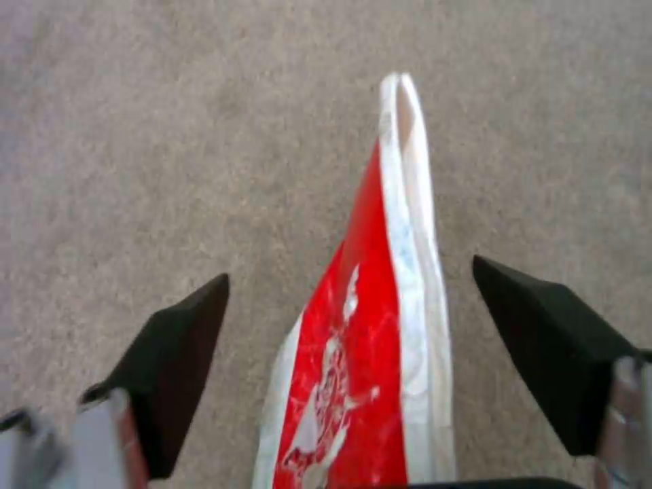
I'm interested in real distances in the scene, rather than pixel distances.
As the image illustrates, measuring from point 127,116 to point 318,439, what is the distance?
0.790ft

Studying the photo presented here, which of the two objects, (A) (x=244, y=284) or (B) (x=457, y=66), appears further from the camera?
(B) (x=457, y=66)

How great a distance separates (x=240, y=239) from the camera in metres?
0.197

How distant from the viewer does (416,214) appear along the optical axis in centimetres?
9.8

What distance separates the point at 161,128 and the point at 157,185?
0.041 m

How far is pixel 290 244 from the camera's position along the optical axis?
192 mm

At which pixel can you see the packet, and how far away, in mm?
(367, 339), 95 mm

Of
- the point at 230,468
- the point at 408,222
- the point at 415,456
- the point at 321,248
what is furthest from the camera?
the point at 321,248

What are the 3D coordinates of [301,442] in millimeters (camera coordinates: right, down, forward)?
(-9, 53, 118)

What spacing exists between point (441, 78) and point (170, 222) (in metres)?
0.193

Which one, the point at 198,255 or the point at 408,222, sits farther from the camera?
the point at 198,255

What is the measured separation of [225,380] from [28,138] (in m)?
0.232

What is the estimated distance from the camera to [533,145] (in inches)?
7.88

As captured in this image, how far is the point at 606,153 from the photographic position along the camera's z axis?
19.1 centimetres

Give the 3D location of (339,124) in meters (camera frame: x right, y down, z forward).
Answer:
(0.009, -0.058, 0.225)

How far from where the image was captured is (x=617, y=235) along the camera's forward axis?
171 mm

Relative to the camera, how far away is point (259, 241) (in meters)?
0.195

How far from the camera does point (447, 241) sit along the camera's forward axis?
181mm
